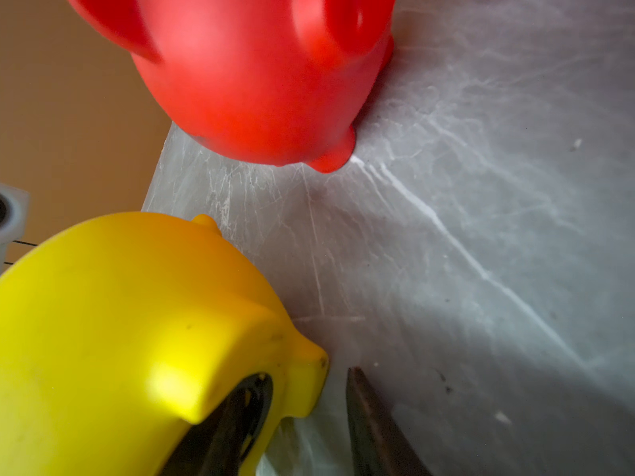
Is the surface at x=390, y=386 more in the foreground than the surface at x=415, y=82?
yep
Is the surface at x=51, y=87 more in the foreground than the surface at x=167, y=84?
nope
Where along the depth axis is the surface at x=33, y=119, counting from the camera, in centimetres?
37.5
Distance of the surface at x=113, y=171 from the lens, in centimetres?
44.5
